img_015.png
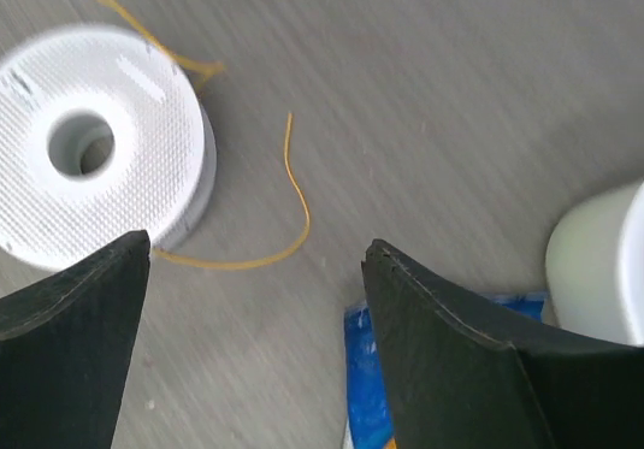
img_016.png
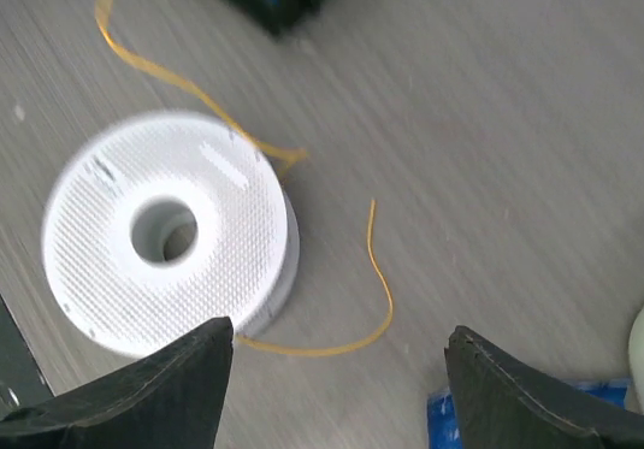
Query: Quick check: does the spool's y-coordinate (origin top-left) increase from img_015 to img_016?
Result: yes
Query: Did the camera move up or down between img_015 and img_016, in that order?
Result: up
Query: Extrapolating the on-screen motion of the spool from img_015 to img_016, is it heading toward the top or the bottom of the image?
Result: the bottom
